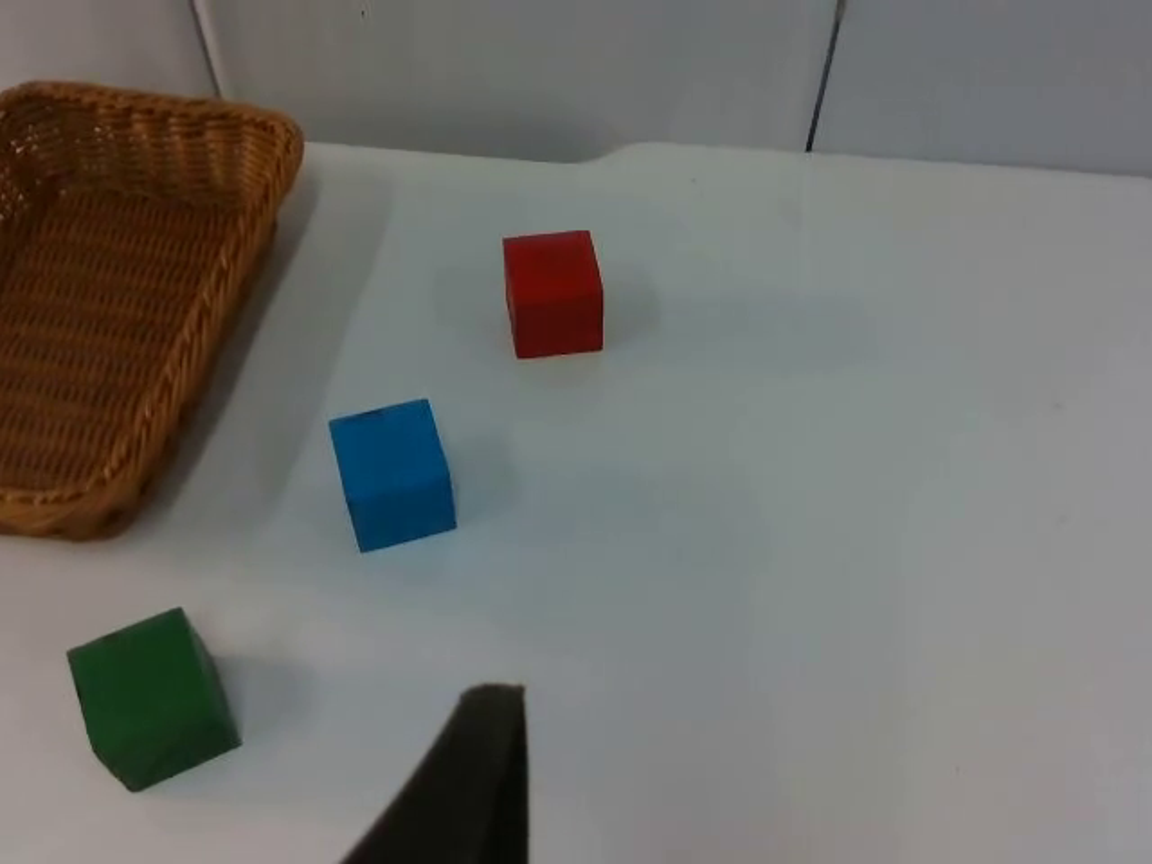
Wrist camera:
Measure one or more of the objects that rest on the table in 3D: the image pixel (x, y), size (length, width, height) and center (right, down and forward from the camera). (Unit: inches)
1. green cube: [153, 702], [2.1, 2.1, 1.9], [-7.0, 4.6, 18.5] in
2. blue cube: [393, 465], [2.0, 1.9, 1.9], [-3.5, 1.0, 21.2] in
3. red cube: [553, 281], [2.0, 2.0, 1.9], [-0.6, -2.9, 24.2] in

